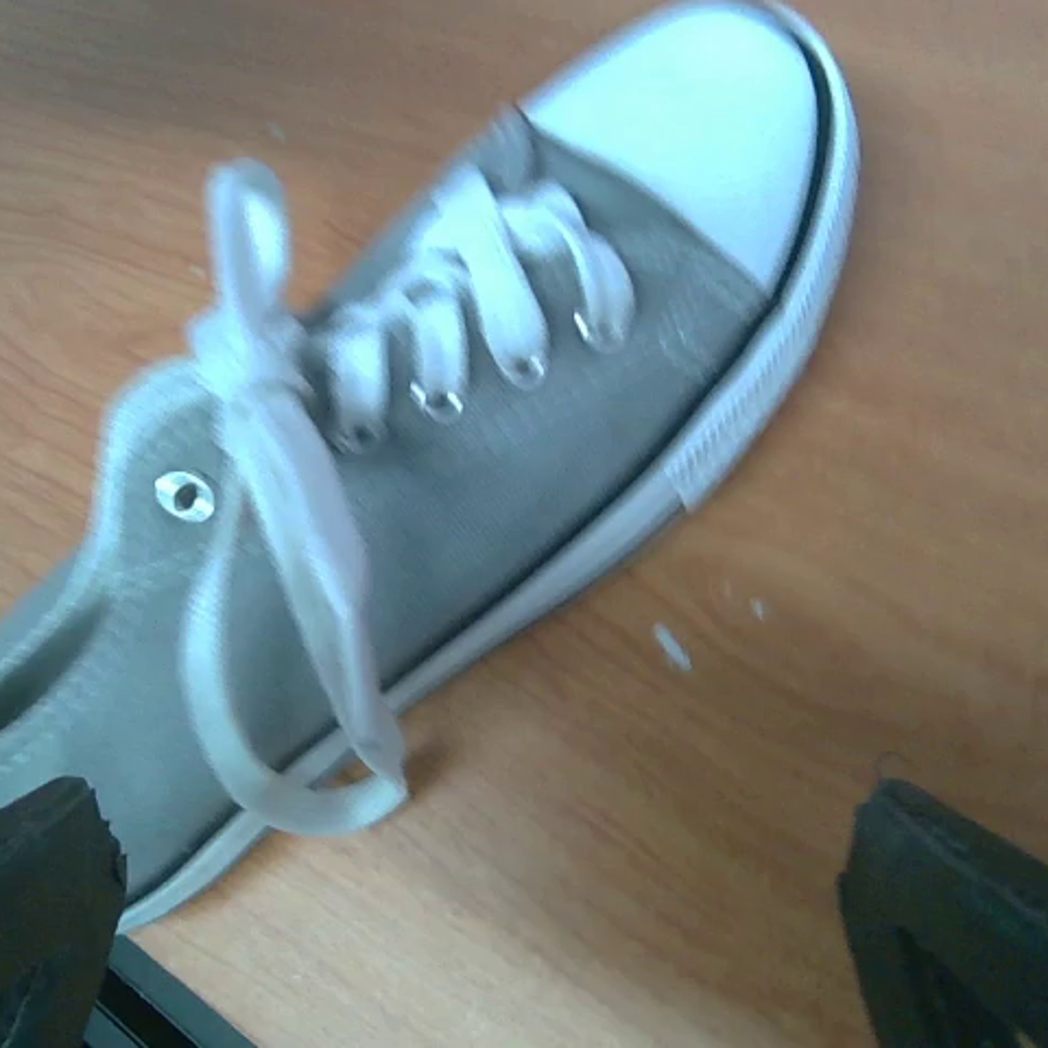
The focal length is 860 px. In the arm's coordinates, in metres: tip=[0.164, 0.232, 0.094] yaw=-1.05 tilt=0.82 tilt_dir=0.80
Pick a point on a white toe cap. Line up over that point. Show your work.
White toe cap: pixel (693, 103)
Where the gripper would land: (599, 822)
Error right in the picture ≈ 0.031 m
Error up in the picture ≈ 0.133 m
Picture right, in the arm's axes = (cos(yaw), sin(yaw)) = (cos(-1.05), sin(-1.05)) = (0.498, -0.867)
Picture up, in the arm's axes = (-sin(yaw), cos(yaw)) = (0.867, 0.498)
Move = error right · picture right + error up · picture up = 0.031 · (0.498, -0.867) + 0.133 · (0.867, 0.498) = (0.131, 0.039) m
Target = tip + move = (0.164, 0.232) + (0.131, 0.039) = (0.295, 0.271) m
Distance to move = √(0.131² + 0.039²) = 0.137 m
Lined up already (within 0.02 m)? 0.137 ≥ 0.02, so no
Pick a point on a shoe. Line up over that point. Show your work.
Shoe: pixel (339, 584)
Where the gripper would land: (599, 822)
Error right in the picture ≈ -0.030 m
Error up in the picture ≈ 0.036 m
Picture right, in the arm's axes = (cos(yaw), sin(yaw)) = (cos(-1.05), sin(-1.05)) = (0.498, -0.867)
Picture up, in the arm's axes = (-sin(yaw), cos(yaw)) = (0.867, 0.498)
Move = error right · picture right + error up · picture up = -0.030 · (0.498, -0.867) + 0.036 · (0.867, 0.498) = (0.016, 0.044) m
Target = tip + move = (0.164, 0.232) + (0.016, 0.044) = (0.180, 0.276) m
Distance to move = √(0.016² + 0.044²) = 0.047 m
Lined up already (within 0.02 m)? 0.047 ≥ 0.02, so no
